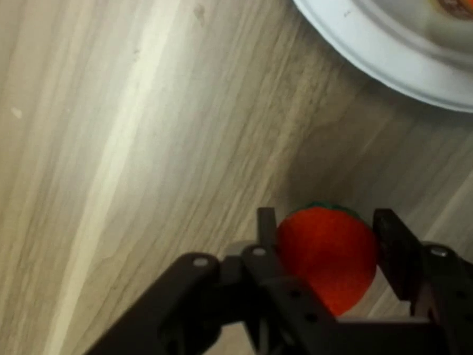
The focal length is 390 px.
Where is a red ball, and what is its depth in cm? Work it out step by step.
Position in the image: (327, 256)
Edges: (291, 214), (368, 288)
Span in the image = sqrt((368 - 291)^2 + (288 - 214)^2) = 107 px
Real span ≈ 4.2 cm
Distance from the camera = focal length * real span / span in the image = 390 * 4.2 / 107 = 15.3 cm
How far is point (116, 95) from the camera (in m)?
0.180
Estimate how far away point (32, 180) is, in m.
0.200
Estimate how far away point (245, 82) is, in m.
0.173
